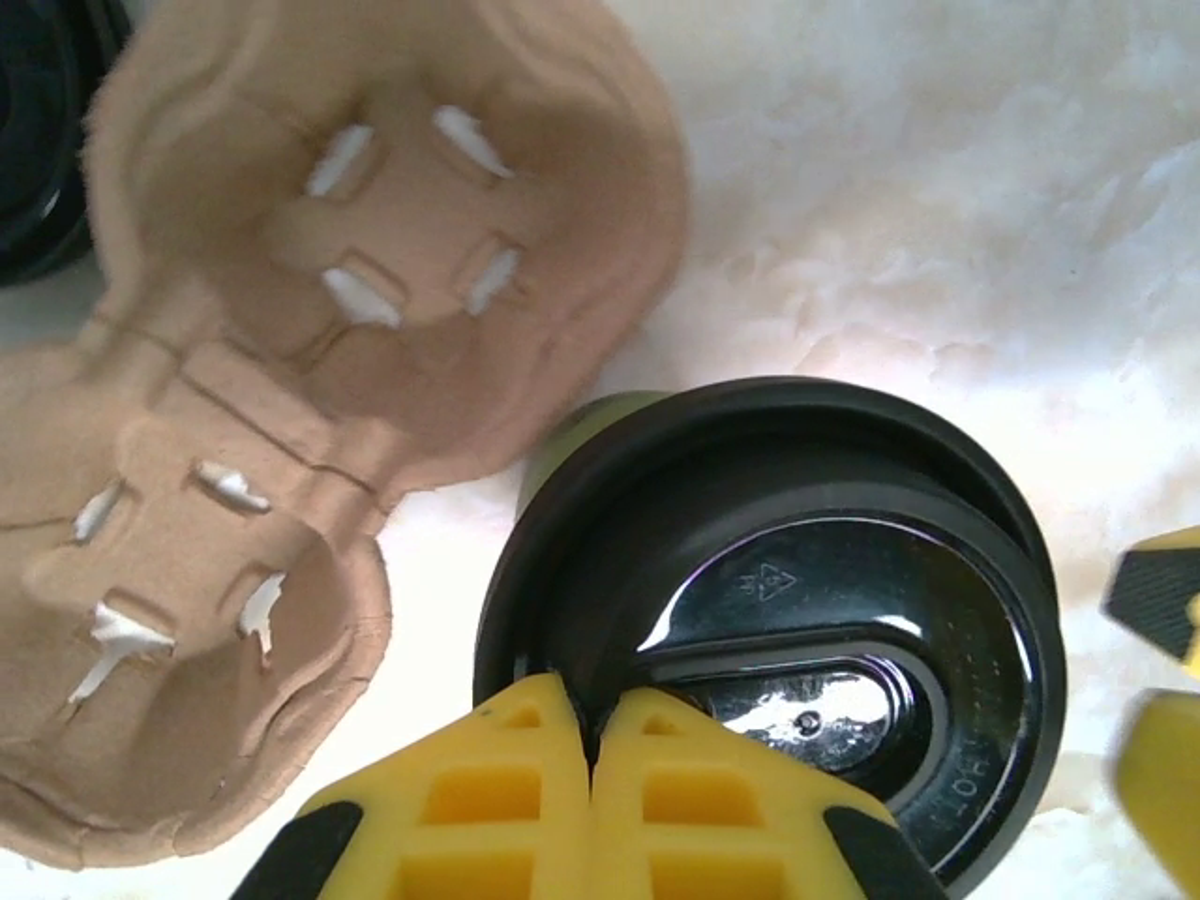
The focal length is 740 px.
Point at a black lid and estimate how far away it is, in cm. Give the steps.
Pixel: (797, 554)
Endpoints: (540, 491), (1064, 701)
Span in the image = sqrt((1064 - 540)**2 + (701 - 491)**2) = 565 px
Real span ~ 7.8 cm
Distance = focal length * real span / span in the image = 740 * 7.8 / 565 = 10.2 cm
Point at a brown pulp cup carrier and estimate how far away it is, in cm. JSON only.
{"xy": [319, 342], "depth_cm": 18.1}
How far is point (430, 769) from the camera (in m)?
0.071
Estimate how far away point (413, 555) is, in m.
0.208
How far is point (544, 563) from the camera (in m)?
0.098
